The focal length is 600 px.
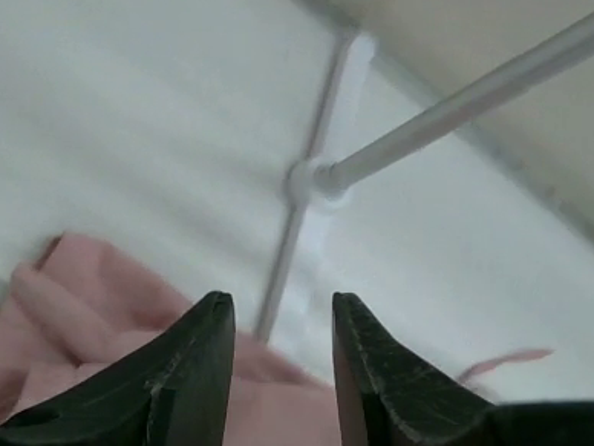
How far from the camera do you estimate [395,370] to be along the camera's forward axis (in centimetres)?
9.1

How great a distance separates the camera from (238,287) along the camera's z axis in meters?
0.500

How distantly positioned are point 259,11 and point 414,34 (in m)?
0.186

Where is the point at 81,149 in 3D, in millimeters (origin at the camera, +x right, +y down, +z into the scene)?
(-168, -57, 469)

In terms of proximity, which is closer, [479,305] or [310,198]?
[310,198]

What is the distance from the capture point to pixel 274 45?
0.581 metres

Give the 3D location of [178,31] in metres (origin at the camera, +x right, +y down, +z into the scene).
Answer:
(-0.105, -0.170, 0.536)

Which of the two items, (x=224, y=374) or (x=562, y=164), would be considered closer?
(x=224, y=374)

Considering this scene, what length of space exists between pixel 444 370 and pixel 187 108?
0.345 meters

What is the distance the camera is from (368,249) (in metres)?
0.573

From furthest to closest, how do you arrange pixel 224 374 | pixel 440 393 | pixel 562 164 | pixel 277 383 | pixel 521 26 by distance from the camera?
pixel 562 164 > pixel 521 26 > pixel 277 383 > pixel 224 374 > pixel 440 393

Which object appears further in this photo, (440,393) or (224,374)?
(224,374)

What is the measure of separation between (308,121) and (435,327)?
0.774ft

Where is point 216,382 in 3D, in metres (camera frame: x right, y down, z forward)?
(-0.017, 0.034, 0.127)

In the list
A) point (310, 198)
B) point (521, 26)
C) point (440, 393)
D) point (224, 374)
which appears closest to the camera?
point (440, 393)

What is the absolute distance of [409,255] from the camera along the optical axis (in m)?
0.594

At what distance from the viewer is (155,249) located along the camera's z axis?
476 millimetres

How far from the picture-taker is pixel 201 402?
0.109 meters

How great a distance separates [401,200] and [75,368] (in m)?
0.349

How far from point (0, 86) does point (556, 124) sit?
0.578m

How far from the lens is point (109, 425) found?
0.222ft

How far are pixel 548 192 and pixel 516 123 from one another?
92 mm

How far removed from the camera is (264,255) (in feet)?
1.702
